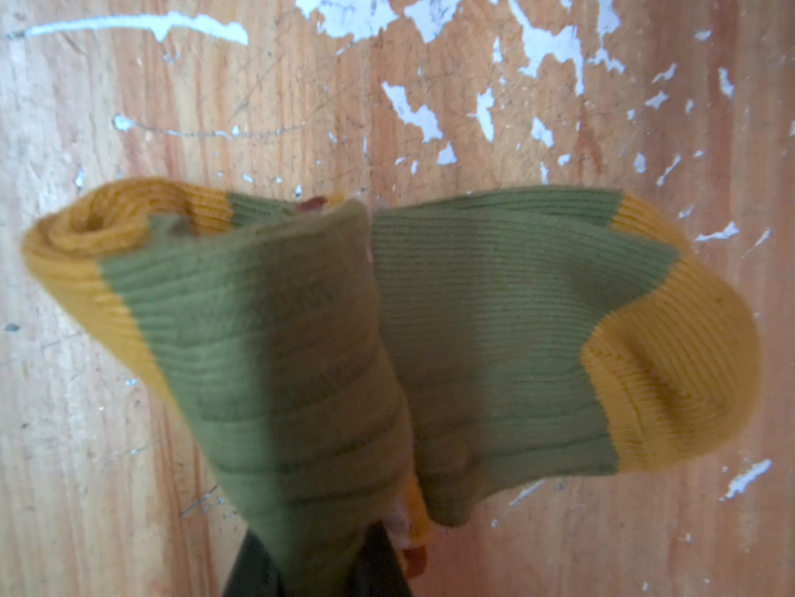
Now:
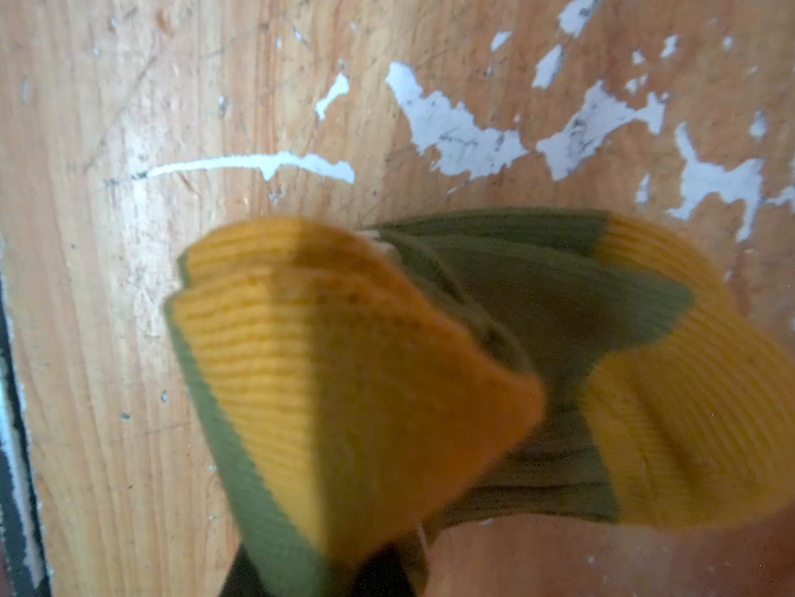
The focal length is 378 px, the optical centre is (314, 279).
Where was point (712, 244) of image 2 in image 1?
[559, 98]
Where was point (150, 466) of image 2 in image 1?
[50, 393]
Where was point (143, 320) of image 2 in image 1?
[29, 202]
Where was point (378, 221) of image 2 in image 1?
[278, 82]
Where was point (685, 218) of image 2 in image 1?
[534, 75]
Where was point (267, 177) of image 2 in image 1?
[160, 38]
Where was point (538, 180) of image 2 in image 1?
[412, 42]
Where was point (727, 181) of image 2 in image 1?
[556, 43]
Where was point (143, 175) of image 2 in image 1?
[20, 34]
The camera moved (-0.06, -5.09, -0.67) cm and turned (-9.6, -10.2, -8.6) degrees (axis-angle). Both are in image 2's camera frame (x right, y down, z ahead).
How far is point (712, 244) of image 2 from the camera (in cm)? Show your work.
Match in image 1: (559, 98)
Lens distortion: small, but non-square pixels can throw off triangulation
Depth by eye ≈ 10.3 cm
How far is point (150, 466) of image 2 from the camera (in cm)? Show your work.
Match in image 1: (50, 393)
Lens distortion: small, but non-square pixels can throw off triangulation
Depth by eye ≈ 11.1 cm
